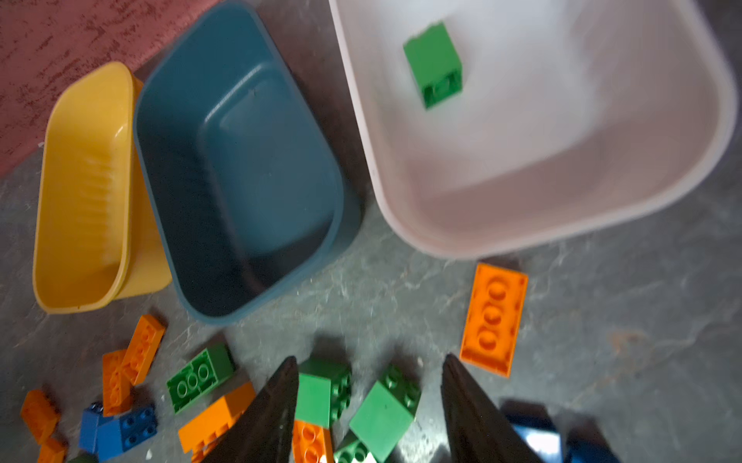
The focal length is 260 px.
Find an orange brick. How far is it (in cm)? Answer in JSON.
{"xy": [498, 291], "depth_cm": 18.2}
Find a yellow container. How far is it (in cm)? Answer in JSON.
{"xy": [99, 254], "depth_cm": 33.7}
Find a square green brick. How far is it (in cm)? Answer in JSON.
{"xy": [431, 53], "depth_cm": 18.9}
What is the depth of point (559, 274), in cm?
17.9
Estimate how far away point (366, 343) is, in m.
0.22
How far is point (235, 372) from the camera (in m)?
0.26
